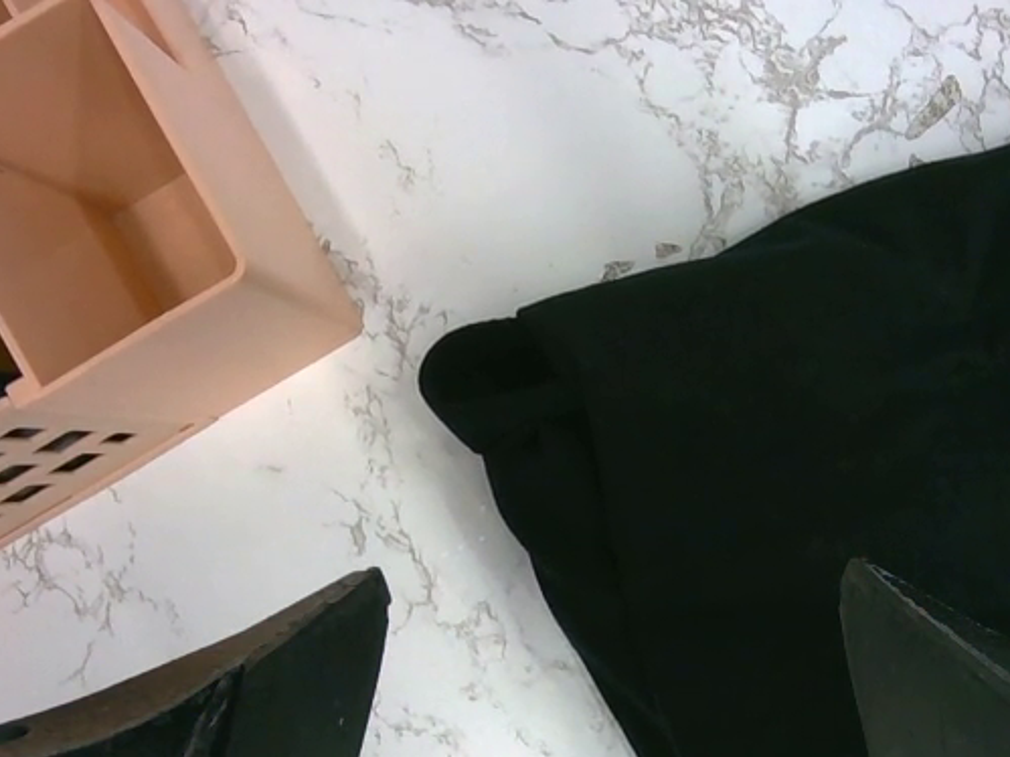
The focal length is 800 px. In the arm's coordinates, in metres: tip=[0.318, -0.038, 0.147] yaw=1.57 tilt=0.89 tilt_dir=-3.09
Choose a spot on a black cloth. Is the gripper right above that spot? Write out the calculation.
Black cloth: pixel (968, 373)
Going straight down, the gripper lands at: (635, 550)
Offset right in the picture ≈ 0.104 m
Offset up in the picture ≈ 0.054 m
Picture right, in the arm's axes = (cos(yaw), sin(yaw)) = (cos(1.57), sin(1.57)) = (0.001, 1.000)
Picture up, in the arm's axes = (-sin(yaw), cos(yaw)) = (-1.000, 0.001)
Move = offset right × picture right + offset up × picture up = 0.104 × (0.001, 1.000) + 0.054 × (-1.000, 0.001) = (-0.054, 0.104) m
New position = tip + move = (0.318, -0.038) + (-0.054, 0.104) = (0.264, 0.066) m
Distance to move = √((-0.054)² + 0.104²) = 0.117 m
Lined up (within 0.02 m)? 0.117 ≥ 0.02, so no
